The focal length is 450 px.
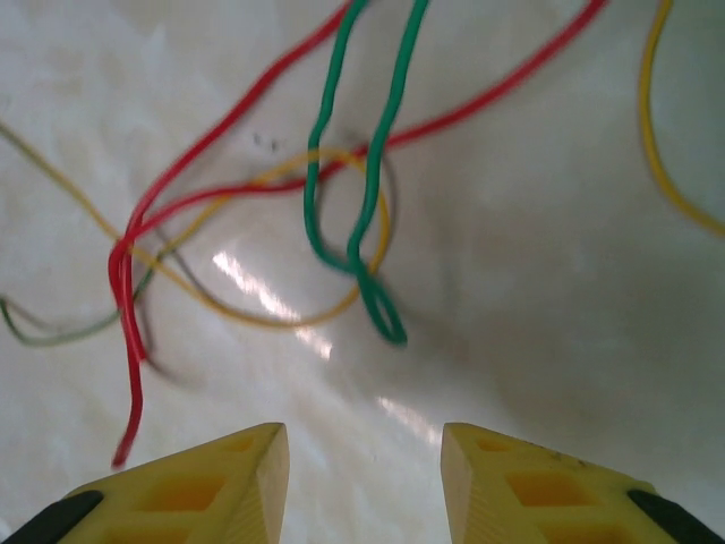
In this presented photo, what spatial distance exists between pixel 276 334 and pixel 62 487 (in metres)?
0.10

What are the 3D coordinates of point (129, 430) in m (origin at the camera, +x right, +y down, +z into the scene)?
(-0.077, 0.051, 0.146)

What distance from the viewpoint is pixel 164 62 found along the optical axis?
0.405 ft

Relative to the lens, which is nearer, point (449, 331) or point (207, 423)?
point (449, 331)

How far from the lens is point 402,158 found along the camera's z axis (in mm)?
113

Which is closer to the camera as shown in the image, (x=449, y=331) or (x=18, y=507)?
(x=449, y=331)

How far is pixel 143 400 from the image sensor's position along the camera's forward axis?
14.4 centimetres

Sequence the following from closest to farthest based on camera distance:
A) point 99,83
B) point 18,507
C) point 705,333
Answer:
point 705,333 → point 99,83 → point 18,507

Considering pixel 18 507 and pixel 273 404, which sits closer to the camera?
pixel 273 404

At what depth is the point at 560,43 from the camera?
101 mm

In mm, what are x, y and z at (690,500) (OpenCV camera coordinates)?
(82, 56, 111)

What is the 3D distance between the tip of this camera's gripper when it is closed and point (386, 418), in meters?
0.03

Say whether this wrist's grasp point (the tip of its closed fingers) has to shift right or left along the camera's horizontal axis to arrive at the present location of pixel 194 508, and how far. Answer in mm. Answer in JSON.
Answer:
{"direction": "left", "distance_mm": 29}

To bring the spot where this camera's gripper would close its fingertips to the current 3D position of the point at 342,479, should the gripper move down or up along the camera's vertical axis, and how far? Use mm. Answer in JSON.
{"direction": "down", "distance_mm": 25}

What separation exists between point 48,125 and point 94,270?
0.05 m

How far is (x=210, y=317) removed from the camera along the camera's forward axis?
13.3 cm

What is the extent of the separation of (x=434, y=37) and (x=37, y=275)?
5.59 inches

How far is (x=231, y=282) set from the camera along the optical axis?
130 millimetres

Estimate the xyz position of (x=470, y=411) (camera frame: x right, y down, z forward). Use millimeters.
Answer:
(29, 36, 120)

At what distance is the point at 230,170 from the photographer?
124 mm

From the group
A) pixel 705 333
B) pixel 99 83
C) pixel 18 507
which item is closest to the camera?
pixel 705 333

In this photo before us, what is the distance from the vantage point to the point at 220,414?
0.452 feet

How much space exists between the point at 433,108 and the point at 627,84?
4.4 centimetres

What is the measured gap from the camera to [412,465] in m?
0.13

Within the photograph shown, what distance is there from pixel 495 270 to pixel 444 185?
25mm

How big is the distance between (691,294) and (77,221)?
17.1 centimetres

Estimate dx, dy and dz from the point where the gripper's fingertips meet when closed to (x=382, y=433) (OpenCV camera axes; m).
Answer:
(0.005, 0.009, 0.033)
